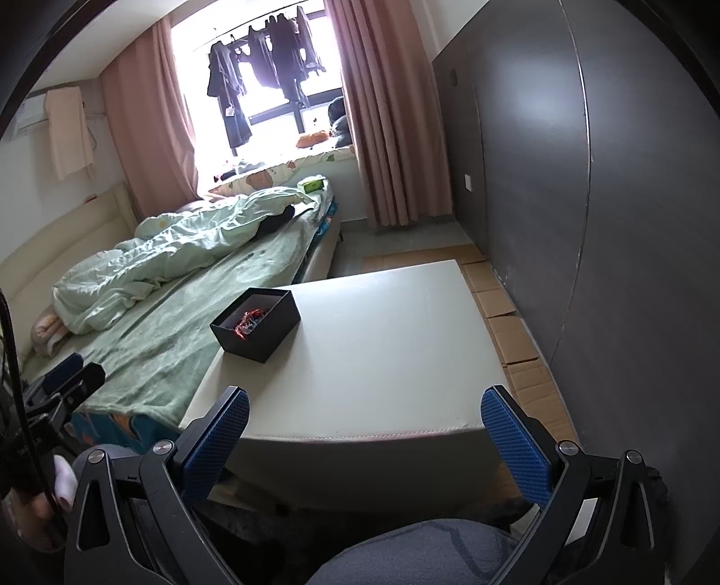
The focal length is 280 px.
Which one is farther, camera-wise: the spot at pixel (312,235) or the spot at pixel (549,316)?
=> spot at pixel (312,235)
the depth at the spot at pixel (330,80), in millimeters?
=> 1935
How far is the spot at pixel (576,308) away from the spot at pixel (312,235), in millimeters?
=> 1025
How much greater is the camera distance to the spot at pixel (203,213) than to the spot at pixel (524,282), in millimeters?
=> 361
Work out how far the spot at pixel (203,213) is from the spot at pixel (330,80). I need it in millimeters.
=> 1864
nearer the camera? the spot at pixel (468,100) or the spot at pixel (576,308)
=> spot at pixel (576,308)
